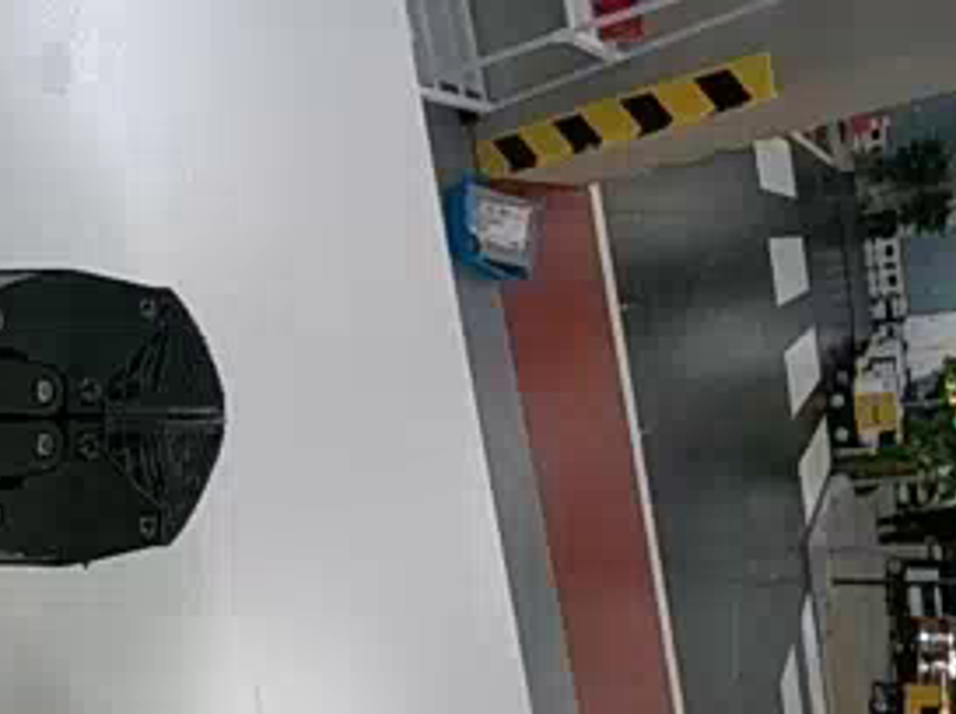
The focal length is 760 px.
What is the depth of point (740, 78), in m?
1.763
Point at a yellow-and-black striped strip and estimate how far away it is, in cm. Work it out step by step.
Location: (730, 85)
Opposite edges: (482, 161), (771, 75)
Apparent span = √((771 - 482)² + (161 - 75)²) = 302 px
Physical span ≈ 77.4 cm
Distance from the camera = focal length × physical span / apparent span = 760 × 77.4 / 302 = 194.8 cm
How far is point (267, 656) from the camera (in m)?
0.332
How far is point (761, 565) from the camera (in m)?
4.771
